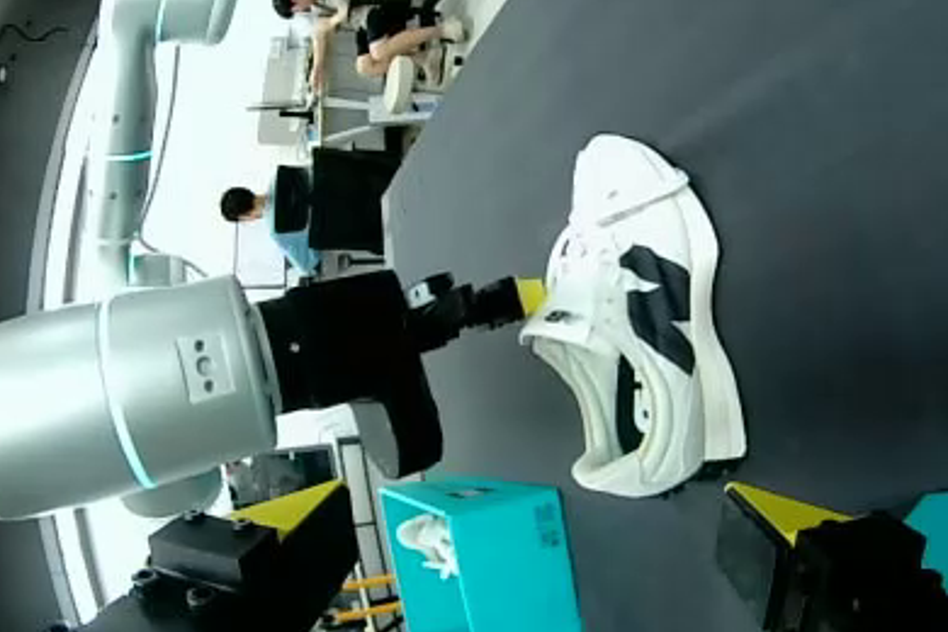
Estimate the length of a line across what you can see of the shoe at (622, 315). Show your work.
Physical span ≈ 14.1 cm
Endpoints: (520, 331), (710, 303)
Span in pixels = √((710 - 520)² + (331 - 303)²) = 192 px
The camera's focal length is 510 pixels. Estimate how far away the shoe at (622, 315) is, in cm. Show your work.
Distance = focal length × physical span / span in pixels = 510 × 14.1 / 192 = 37.5 cm
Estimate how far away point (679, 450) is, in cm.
32.7
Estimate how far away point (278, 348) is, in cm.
22.8
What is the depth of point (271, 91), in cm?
324.0
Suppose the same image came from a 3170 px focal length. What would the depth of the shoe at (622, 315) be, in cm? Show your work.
Distance = focal length × physical span / span in pixels = 3170 × 14.1 / 192 = 232.8 cm
